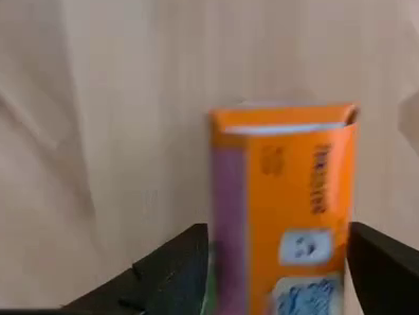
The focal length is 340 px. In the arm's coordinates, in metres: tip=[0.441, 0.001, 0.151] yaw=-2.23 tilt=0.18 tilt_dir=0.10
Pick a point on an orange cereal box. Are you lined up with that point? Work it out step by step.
Orange cereal box: pixel (283, 220)
Where the gripper would land: (283, 236)
Error right in the picture ~ 0.001 m
Error up in the picture ~ 0.011 m
Picture right, in the arm's axes = (cos(yaw), sin(yaw)) = (cos(-2.23), sin(-2.23)) = (-0.612, -0.790)
Picture up, in the arm's axes = (-sin(yaw), cos(yaw)) = (0.790, -0.612)
Move = error right * picture right + error up * picture up = 0.001 * (-0.612, -0.790) + 0.011 * (0.790, -0.612) = (0.008, -0.008) m
New position = tip + move = (0.441, 0.001) + (0.008, -0.008) = (0.449, -0.007) m
Length of the move = sqrt(0.008**2 + (-0.008)**2) = 0.011 m
Lined up (within 0.02 m)? 0.011 < 0.02, so yes
